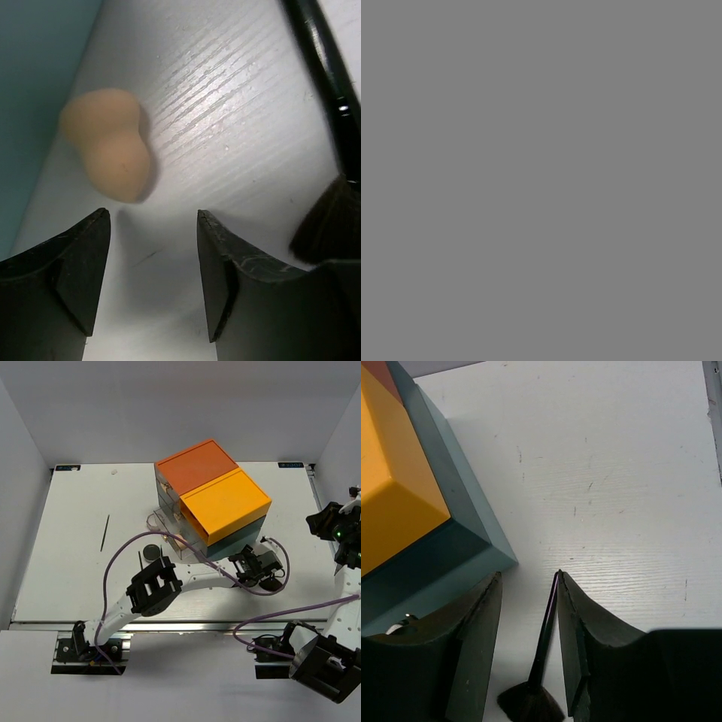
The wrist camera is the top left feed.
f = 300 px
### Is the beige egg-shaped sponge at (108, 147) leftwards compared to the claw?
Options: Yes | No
Yes

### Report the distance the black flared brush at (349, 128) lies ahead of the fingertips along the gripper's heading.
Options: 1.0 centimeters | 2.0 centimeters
2.0 centimeters

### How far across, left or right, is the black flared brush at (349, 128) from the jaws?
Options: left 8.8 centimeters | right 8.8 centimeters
right 8.8 centimeters

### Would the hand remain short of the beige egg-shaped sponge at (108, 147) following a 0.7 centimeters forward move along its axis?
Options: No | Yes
Yes

